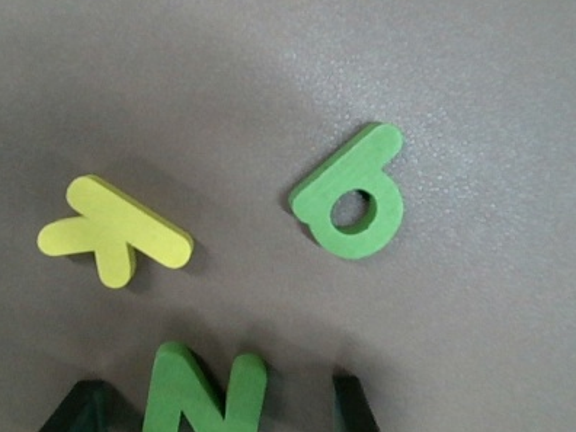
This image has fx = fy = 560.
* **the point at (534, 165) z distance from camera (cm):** 15
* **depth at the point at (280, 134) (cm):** 14
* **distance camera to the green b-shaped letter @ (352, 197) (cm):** 15
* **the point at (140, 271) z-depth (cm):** 14
